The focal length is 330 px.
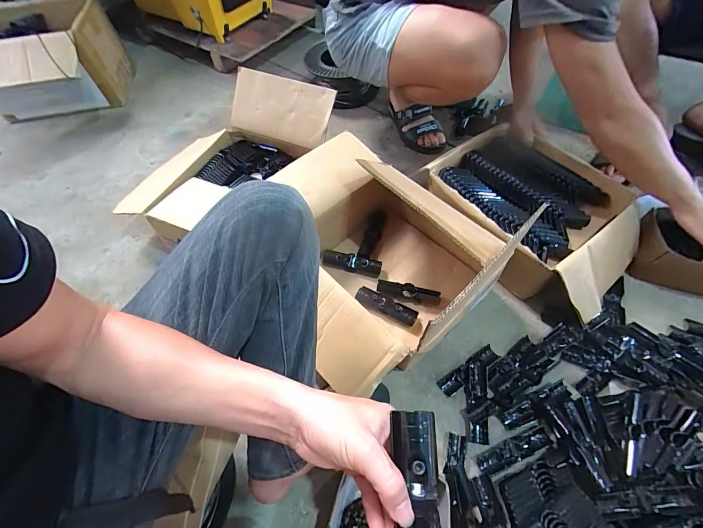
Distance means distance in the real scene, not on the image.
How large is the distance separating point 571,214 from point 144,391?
761 millimetres

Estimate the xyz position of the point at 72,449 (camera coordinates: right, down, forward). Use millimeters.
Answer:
(-253, 168, 299)

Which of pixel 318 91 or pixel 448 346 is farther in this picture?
pixel 318 91

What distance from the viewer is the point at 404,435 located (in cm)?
28.0

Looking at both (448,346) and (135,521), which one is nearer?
(135,521)

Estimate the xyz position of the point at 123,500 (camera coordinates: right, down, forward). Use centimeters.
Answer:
(-22.0, 22.8, 31.7)

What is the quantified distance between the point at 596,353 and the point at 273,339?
0.598 meters

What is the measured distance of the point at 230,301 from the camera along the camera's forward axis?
0.349 metres

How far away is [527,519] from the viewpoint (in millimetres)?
472

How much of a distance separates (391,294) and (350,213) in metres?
0.206

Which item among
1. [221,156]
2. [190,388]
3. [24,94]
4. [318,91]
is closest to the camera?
[190,388]

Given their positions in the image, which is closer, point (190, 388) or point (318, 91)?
point (190, 388)

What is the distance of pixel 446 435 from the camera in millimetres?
567

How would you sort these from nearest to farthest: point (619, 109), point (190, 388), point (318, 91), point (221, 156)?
point (190, 388), point (619, 109), point (318, 91), point (221, 156)

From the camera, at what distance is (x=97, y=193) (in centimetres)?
93.5

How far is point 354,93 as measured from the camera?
106.0 centimetres

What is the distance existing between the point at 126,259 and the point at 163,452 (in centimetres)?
61.4

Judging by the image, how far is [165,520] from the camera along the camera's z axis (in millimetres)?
433

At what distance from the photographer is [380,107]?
3.505 feet

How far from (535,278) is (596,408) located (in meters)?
0.244

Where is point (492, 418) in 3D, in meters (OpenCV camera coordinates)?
(0.250, 0.275, 0.585)

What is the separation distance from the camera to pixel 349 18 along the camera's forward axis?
72.6 centimetres

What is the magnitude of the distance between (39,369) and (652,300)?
0.985 meters
